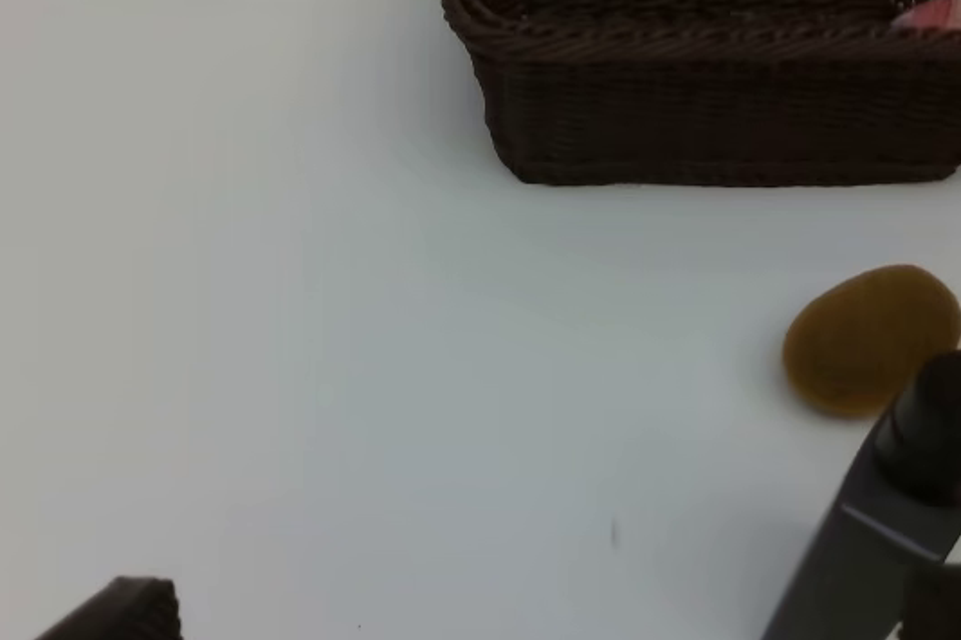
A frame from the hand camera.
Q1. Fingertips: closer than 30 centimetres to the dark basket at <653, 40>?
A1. nope

